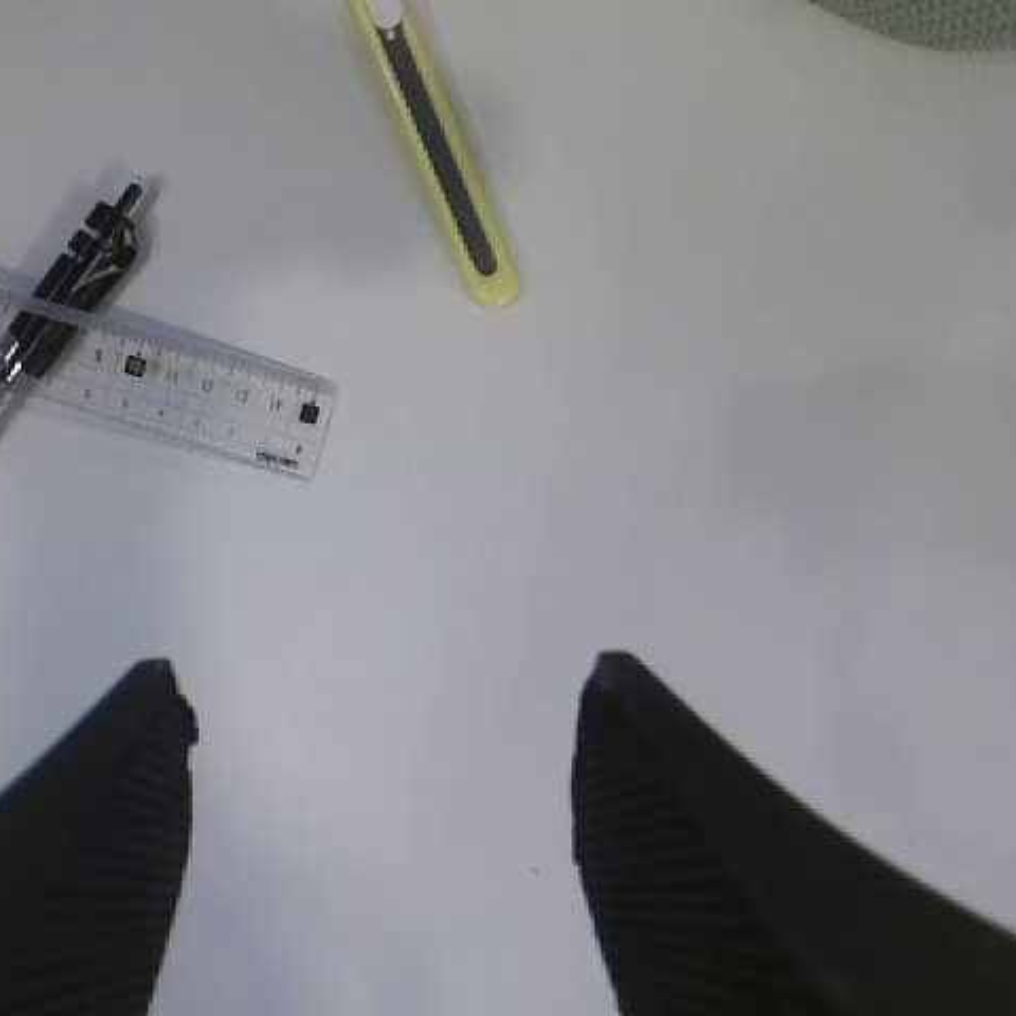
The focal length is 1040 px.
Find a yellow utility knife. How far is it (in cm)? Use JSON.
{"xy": [432, 132], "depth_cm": 28.9}
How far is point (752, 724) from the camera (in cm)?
32.6
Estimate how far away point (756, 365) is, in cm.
31.5
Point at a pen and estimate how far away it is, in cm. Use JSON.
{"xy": [98, 259], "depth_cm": 27.8}
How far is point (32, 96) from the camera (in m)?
0.280
